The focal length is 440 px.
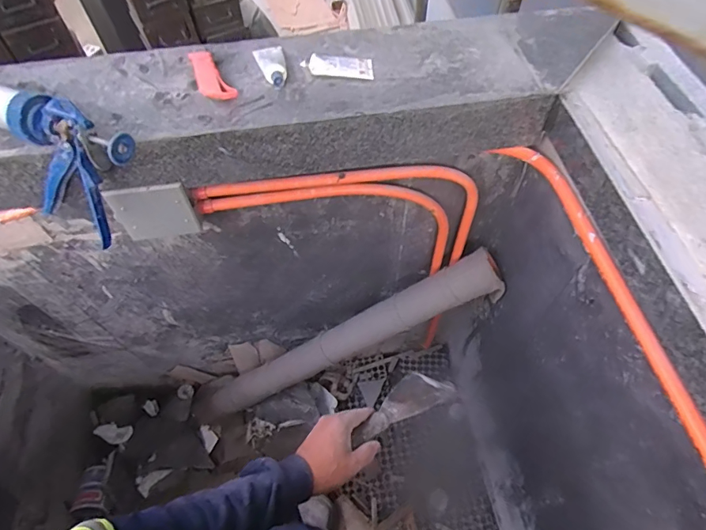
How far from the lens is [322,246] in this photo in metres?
0.99

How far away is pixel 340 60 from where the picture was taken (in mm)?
672

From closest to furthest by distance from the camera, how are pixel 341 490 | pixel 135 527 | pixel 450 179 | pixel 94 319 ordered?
pixel 135 527
pixel 450 179
pixel 94 319
pixel 341 490

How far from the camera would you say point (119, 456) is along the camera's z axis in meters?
1.39

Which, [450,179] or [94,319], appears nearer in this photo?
[450,179]

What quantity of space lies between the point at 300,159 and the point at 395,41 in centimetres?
24.8

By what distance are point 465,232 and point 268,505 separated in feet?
2.25

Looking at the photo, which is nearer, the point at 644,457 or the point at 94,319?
the point at 644,457

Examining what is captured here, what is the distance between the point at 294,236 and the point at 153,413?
0.97 meters

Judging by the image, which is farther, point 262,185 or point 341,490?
point 341,490

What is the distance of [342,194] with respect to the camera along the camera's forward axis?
83.9 centimetres

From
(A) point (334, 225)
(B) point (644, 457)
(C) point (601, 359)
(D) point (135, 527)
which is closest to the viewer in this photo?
(D) point (135, 527)

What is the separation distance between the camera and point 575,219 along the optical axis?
2.148 feet

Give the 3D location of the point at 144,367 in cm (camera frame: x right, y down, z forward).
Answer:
(-67.0, 32.9, 141.3)

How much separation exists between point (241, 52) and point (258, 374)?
92.9 cm

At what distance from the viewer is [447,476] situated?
1421 mm

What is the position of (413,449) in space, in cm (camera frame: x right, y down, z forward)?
(20.4, 61.6, 147.4)

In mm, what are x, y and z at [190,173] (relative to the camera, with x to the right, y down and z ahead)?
(-253, -142, 684)

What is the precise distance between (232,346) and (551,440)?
928 mm

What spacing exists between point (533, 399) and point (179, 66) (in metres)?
0.94

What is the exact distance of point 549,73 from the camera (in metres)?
0.66

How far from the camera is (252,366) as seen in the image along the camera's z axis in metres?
1.45

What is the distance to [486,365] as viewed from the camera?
48.97 inches
